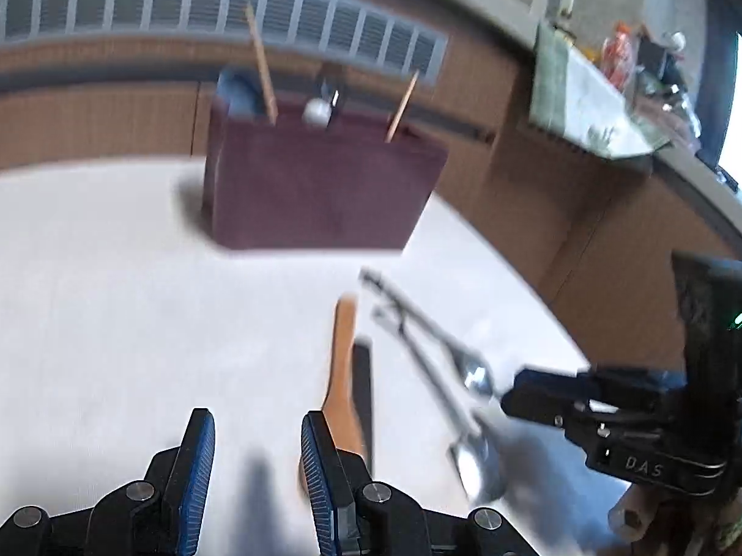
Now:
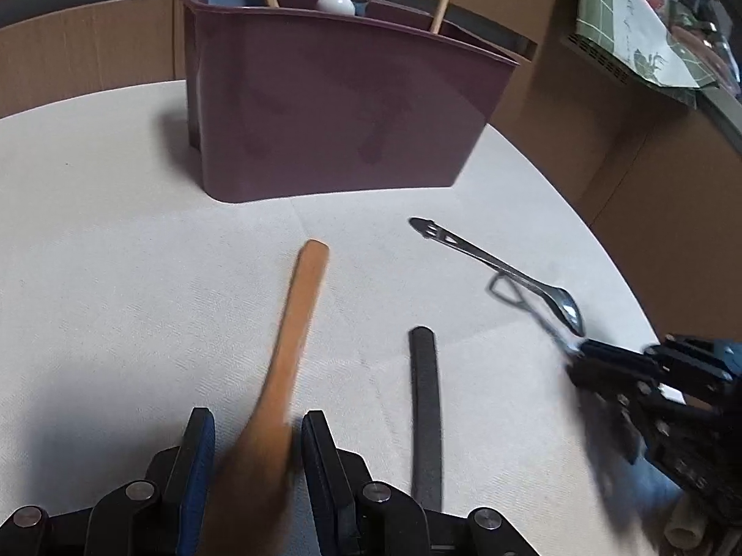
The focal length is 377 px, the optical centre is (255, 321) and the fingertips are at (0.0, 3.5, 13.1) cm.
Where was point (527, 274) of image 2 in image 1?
[450, 332]
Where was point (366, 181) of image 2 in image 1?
[333, 246]
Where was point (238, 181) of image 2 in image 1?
[238, 238]
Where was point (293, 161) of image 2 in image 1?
[278, 226]
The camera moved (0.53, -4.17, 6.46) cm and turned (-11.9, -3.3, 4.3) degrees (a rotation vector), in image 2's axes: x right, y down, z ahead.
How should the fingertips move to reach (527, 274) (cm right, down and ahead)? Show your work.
Same point in image 1: (450, 332)
Lens distortion: too large to triangulate
Depth by eye ~ 18.7 cm
Right of the camera ~ 16.8 cm
Down from the camera ~ -2.9 cm
From the fingertips = (right, down, depth) - fingertips = (16.8, -2.9, 18.7) - (0.0, 3.5, 13.1) = (16.8, -6.4, 5.6) cm
Would the fingertips close on that exact spot? no
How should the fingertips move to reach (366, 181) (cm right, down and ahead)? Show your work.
Same point in image 1: (333, 246)
Lens distortion: too large to triangulate
Depth by eye ~ 20.2 cm
Right of the camera ~ 6.5 cm
Down from the camera ~ -8.2 cm
From the fingertips = (right, down, depth) - fingertips = (6.5, -8.2, 20.2) - (0.0, 3.5, 13.1) = (6.5, -11.7, 7.1) cm
Would the fingertips close on that exact spot? no
